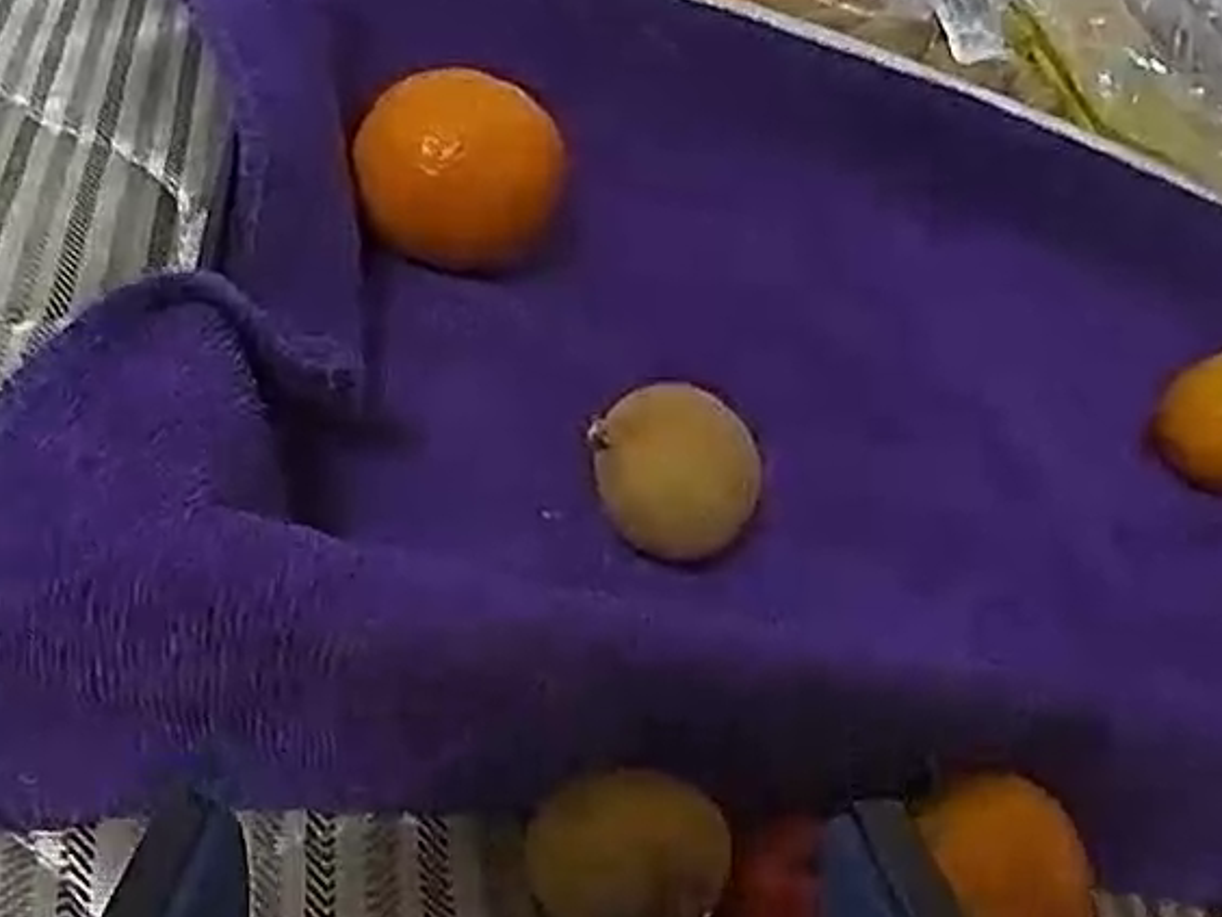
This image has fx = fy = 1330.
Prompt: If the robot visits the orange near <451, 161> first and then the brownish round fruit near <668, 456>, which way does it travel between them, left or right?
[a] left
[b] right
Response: b

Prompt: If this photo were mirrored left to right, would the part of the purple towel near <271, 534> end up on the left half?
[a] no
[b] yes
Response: a

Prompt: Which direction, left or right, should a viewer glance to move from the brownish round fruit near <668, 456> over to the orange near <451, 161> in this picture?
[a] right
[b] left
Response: b

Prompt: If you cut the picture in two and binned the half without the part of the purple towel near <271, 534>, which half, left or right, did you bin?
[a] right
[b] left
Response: a

